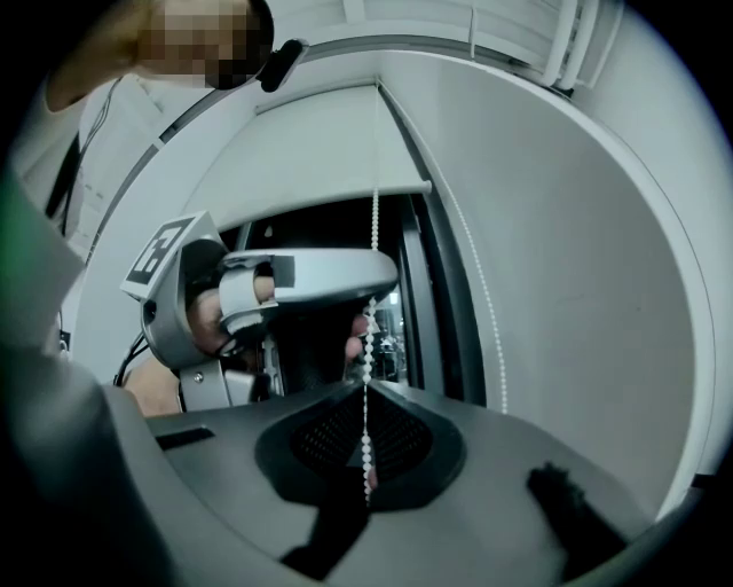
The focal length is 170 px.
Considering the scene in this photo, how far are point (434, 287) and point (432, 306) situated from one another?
0.117 feet

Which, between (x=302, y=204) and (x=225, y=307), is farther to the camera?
(x=302, y=204)

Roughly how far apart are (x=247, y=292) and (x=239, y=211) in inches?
14.59

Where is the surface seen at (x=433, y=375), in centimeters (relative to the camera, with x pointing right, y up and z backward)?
(10.1, -12.7, -24.6)

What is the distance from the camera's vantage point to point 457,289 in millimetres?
240

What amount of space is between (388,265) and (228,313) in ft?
0.33

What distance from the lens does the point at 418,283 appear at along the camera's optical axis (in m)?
0.29

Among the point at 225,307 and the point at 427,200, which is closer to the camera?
the point at 225,307

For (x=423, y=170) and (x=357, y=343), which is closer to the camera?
(x=357, y=343)

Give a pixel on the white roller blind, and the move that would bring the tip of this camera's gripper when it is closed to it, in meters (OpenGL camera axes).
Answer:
(309, 161), offset (-0.131, 0.364, -0.228)

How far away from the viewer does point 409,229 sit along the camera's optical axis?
0.32m

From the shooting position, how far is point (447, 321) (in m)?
0.25

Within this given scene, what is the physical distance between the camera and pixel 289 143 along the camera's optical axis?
39.8 cm

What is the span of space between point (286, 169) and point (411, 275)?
389mm

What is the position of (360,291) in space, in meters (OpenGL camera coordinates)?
(-0.005, 0.001, -0.104)

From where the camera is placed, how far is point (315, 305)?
0.313 feet

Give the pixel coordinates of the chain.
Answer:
(369, 346)

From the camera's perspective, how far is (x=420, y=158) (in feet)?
1.10

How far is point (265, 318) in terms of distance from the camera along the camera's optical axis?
89mm
